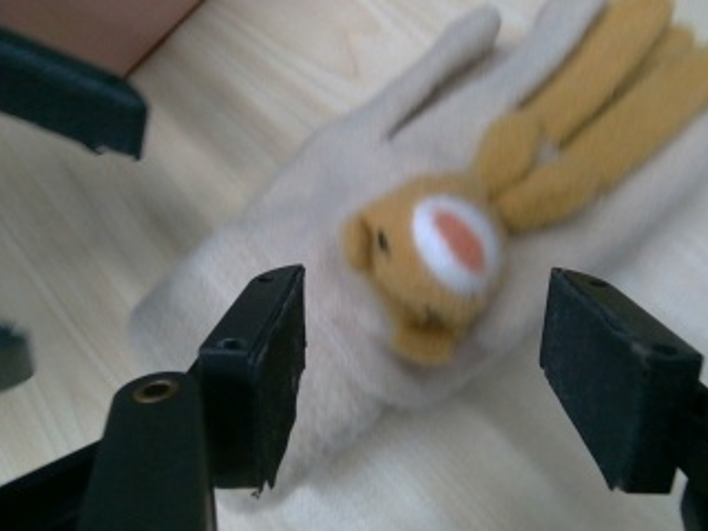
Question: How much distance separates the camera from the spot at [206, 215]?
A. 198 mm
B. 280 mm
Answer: A

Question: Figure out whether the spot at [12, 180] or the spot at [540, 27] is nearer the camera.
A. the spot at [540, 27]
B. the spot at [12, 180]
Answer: A

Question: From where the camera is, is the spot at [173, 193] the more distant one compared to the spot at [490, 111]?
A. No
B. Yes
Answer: B

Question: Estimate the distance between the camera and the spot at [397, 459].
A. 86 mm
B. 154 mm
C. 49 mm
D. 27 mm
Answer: B

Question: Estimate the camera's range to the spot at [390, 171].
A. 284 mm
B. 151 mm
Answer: B

